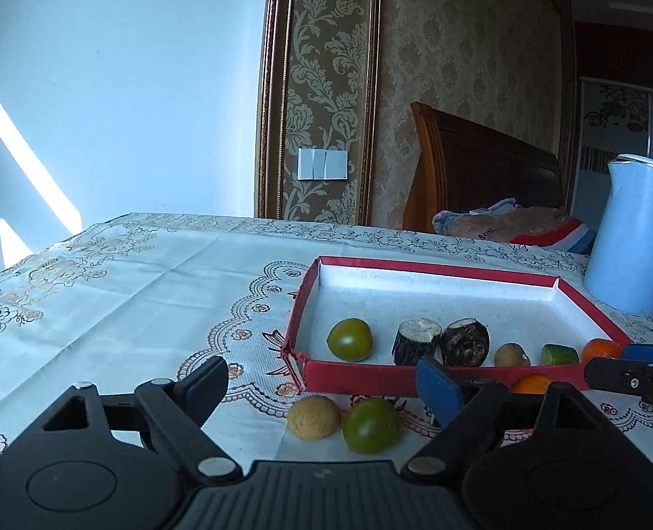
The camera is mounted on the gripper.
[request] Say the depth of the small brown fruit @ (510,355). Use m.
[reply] 0.25 meters
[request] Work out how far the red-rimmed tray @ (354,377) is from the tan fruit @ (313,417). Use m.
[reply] 0.04 meters
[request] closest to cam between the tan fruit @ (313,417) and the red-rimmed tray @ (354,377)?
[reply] The tan fruit
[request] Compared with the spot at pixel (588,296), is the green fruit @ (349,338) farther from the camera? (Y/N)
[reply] N
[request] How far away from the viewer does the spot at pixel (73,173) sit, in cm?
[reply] 68 centimeters
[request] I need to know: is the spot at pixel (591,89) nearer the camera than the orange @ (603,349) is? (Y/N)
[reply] N
